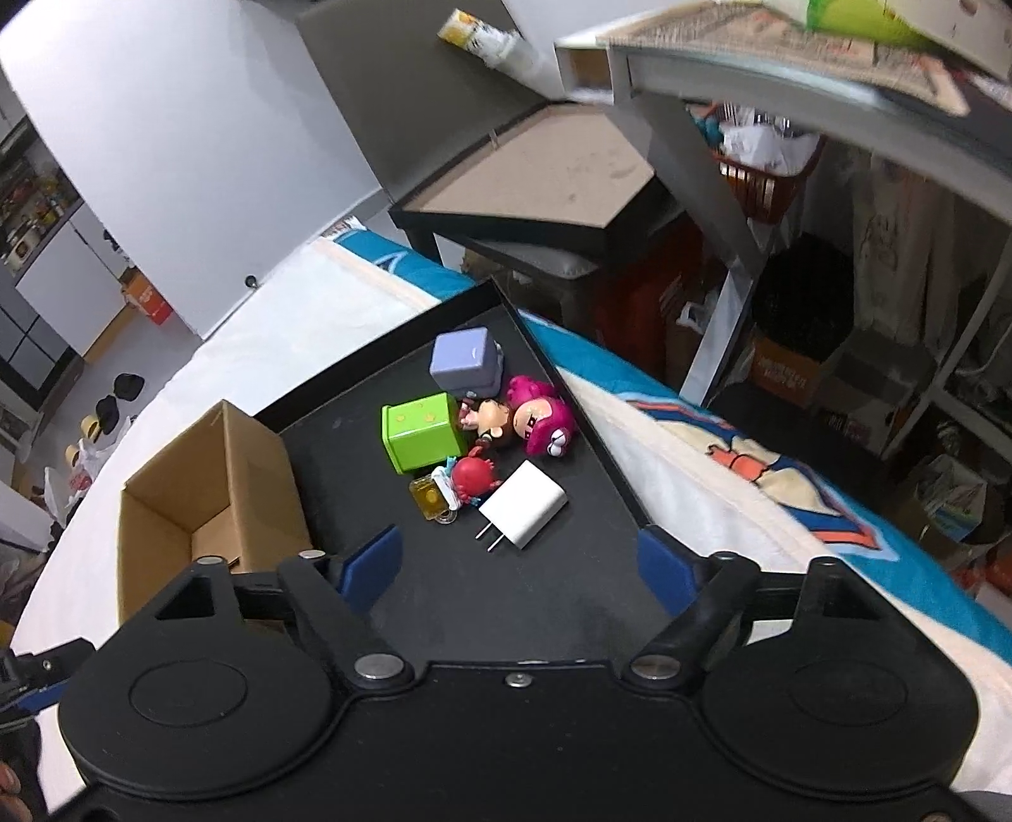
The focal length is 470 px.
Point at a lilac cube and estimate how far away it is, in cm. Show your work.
Pixel: (460, 360)
Edges: (431, 361), (503, 363)
Size in pixels = √((503 - 431)² + (363 - 361)²) = 72 px
Actual size ≈ 5.2 cm
Depth = focal length × actual size / size in pixels = 470 × 5.2 / 72 = 33.9 cm
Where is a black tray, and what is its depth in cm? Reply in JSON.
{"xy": [556, 600], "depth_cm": 26.1}
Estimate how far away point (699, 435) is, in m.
0.29
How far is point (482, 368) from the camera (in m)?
0.32
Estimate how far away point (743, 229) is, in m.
0.43
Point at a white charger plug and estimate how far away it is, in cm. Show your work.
Pixel: (524, 503)
Edges: (495, 491), (538, 532)
Size in pixels = √((538 - 495)² + (532 - 491)²) = 59 px
Actual size ≈ 3.6 cm
Depth = focal length × actual size / size in pixels = 470 × 3.6 / 59 = 28.7 cm
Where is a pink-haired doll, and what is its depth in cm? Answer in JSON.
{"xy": [537, 420], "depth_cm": 28.7}
